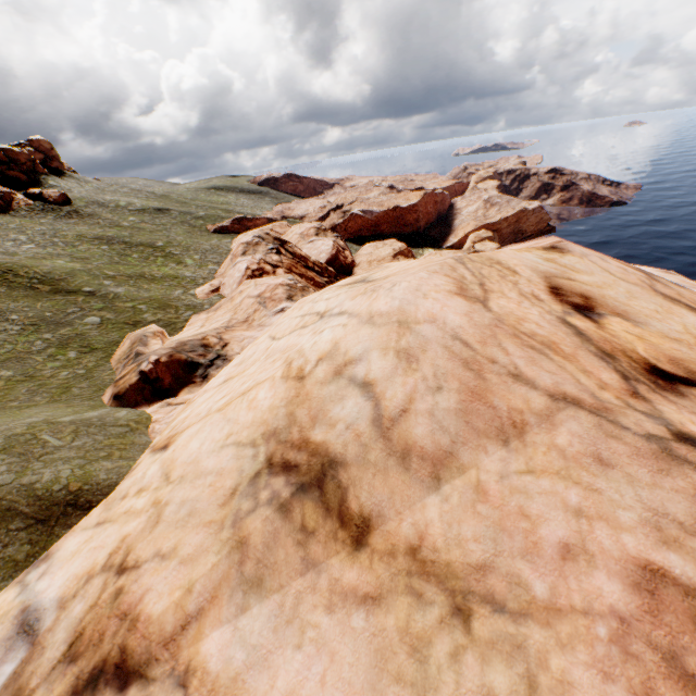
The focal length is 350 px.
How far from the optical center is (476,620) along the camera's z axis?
7.89ft

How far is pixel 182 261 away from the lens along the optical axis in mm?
49531

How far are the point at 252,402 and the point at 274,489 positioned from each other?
1.45 m

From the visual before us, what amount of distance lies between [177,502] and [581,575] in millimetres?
3774

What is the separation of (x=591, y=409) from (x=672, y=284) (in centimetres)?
709

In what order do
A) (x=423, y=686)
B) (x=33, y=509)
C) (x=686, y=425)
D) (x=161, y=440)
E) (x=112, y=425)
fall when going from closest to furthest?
1. (x=423, y=686)
2. (x=686, y=425)
3. (x=161, y=440)
4. (x=33, y=509)
5. (x=112, y=425)

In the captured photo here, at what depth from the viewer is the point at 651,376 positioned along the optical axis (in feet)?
13.4

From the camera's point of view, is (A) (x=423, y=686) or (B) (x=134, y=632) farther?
(B) (x=134, y=632)

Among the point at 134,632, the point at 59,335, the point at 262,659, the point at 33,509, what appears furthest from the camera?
the point at 59,335

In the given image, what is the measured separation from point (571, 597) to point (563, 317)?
12.0 ft

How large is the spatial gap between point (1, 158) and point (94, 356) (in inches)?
2349

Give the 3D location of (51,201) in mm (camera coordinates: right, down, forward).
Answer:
(-49178, -24273, 57750)

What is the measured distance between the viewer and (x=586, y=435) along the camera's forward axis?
10.5 feet

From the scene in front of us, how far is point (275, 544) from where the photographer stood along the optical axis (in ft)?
10.0

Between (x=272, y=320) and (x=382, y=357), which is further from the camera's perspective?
(x=272, y=320)

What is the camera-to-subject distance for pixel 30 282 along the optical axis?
3391 centimetres

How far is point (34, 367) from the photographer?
80.8 ft

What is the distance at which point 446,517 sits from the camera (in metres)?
2.96

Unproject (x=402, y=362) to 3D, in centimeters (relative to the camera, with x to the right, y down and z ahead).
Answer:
(63, 17, 399)

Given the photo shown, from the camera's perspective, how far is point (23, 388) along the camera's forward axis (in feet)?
72.9

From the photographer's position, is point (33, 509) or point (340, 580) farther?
point (33, 509)

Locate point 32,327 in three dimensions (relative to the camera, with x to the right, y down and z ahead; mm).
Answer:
(-25887, -1649, 28516)

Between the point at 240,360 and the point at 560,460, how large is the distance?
18.7 feet
